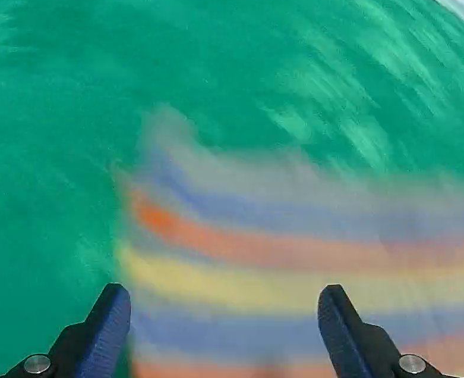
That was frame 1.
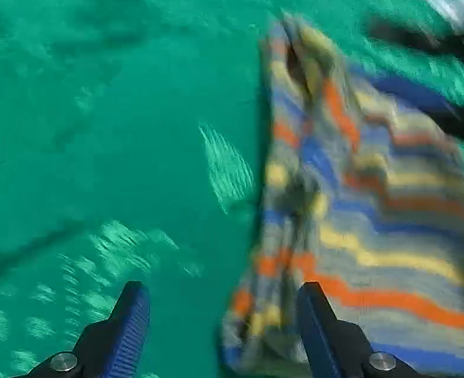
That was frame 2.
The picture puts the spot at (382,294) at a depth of 18.3 cm.
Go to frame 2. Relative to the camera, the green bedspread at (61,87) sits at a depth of 18.1 cm.
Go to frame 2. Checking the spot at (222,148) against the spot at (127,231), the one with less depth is the spot at (127,231).
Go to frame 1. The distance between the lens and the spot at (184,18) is 32.1 cm.
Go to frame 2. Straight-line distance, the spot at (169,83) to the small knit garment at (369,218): 14.6 cm.
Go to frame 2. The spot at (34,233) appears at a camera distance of 13.6 cm.
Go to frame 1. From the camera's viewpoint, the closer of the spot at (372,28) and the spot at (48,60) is the spot at (48,60).
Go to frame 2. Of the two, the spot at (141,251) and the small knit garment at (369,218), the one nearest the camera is the spot at (141,251).
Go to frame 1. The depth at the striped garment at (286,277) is 20.1 cm.
